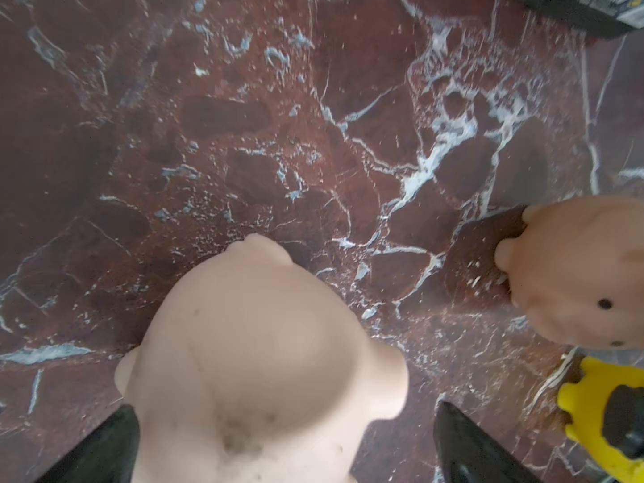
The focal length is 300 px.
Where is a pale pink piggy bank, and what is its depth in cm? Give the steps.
Position in the image: (600, 264)
Edge pixels: (591, 348), (617, 196)
Size in pixels = √((617 − 591)² + (348 − 196)²) = 154 px
Actual size ≈ 10.9 cm
Depth = focal length × actual size ÷ size in pixels = 300 × 10.9 ÷ 154 = 21.2 cm
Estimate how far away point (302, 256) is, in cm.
20.4
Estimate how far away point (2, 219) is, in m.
0.142
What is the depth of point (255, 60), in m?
0.180
